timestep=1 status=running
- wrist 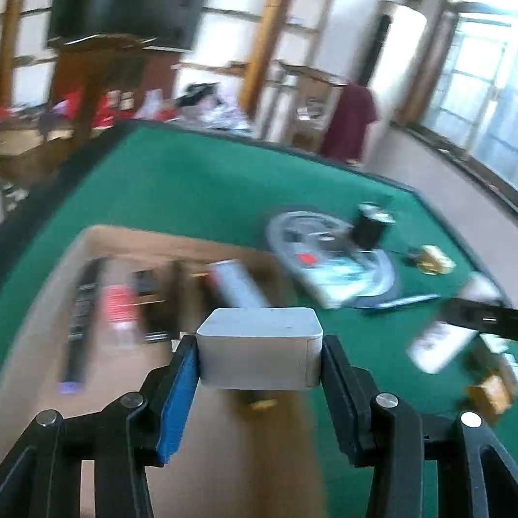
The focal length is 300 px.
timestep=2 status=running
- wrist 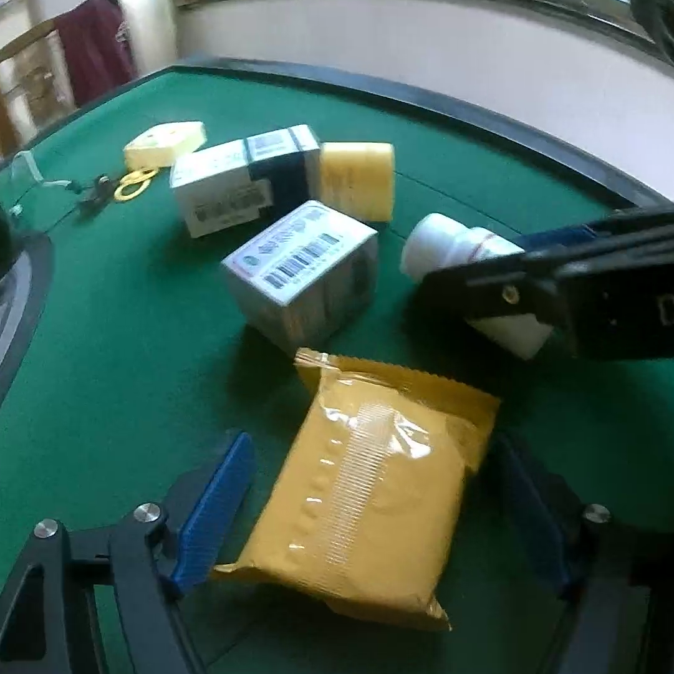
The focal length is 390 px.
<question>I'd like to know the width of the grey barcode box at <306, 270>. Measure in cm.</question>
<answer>5.8</answer>
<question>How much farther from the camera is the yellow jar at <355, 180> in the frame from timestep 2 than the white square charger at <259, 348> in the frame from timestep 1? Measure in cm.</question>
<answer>5.7</answer>
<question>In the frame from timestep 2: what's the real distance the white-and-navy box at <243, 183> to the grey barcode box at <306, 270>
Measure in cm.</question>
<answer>8.8</answer>
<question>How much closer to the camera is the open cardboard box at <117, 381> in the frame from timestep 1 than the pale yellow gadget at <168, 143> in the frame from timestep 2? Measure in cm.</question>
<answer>3.6</answer>
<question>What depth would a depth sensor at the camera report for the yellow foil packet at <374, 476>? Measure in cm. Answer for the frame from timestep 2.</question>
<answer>9.1</answer>
